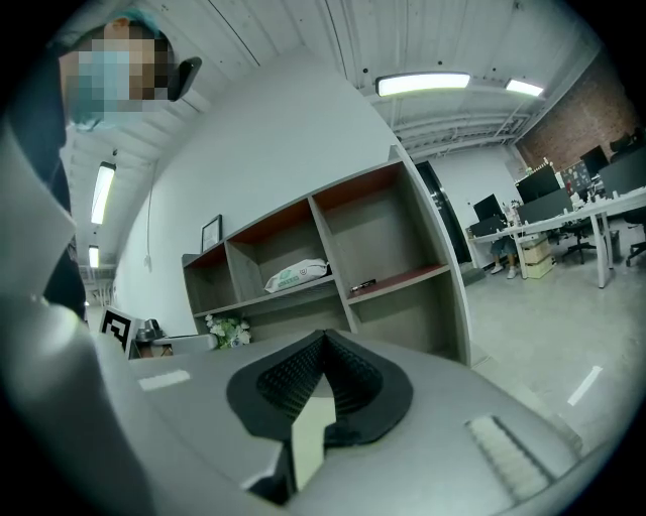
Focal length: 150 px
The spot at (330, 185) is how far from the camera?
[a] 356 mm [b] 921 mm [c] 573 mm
a
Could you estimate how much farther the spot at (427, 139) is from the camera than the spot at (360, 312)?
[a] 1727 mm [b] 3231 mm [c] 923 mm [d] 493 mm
a
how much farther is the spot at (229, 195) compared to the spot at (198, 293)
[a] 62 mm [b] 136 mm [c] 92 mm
c
